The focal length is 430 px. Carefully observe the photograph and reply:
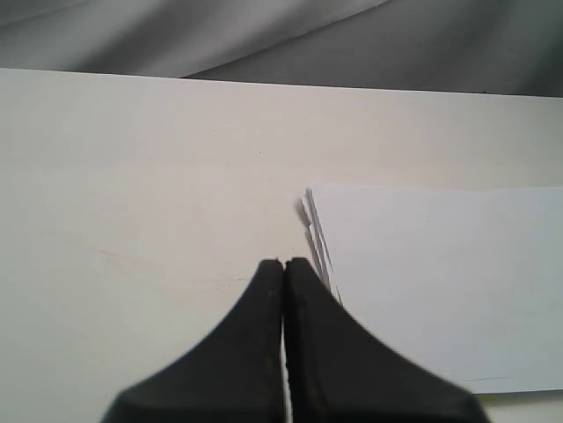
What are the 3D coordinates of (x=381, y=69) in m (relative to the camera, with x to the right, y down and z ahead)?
(0.250, -0.302, 1.074)

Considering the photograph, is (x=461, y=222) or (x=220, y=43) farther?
(x=220, y=43)

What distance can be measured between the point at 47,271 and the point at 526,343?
373mm

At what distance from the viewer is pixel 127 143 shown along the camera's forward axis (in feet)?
1.653

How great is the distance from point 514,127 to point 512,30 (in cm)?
54.7

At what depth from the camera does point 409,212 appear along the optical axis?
0.450m

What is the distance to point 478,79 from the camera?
3.730 feet

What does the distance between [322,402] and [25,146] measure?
511 millimetres

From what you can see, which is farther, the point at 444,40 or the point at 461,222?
the point at 444,40

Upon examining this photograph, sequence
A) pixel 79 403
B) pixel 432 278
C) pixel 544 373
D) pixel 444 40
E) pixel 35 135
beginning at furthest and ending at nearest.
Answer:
pixel 444 40 > pixel 35 135 > pixel 432 278 > pixel 544 373 > pixel 79 403

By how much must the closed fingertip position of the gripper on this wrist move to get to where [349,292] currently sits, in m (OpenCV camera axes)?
(0.055, 0.050, 0.236)

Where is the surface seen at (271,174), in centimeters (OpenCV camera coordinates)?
(-1.0, -2.0, 48.6)

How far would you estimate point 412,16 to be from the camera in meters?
1.009

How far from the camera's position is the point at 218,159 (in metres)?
0.499

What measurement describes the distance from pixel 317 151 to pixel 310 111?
0.113 meters

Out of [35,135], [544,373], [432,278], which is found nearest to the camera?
[544,373]

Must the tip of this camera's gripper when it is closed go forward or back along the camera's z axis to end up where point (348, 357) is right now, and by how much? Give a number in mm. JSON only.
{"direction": "back", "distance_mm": 50}

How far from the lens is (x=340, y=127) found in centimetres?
60.1

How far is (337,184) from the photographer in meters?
0.477

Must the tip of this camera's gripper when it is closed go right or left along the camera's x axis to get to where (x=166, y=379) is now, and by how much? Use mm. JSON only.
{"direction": "left", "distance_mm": 18}

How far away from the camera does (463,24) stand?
1039 mm

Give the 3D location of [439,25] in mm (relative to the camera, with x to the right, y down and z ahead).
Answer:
(376, -391, 1032)

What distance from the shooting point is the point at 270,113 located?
611 millimetres

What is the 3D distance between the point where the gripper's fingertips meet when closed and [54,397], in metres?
0.223

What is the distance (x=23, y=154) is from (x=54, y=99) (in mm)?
138

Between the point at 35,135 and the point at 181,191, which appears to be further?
the point at 35,135

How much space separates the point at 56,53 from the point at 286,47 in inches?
18.78
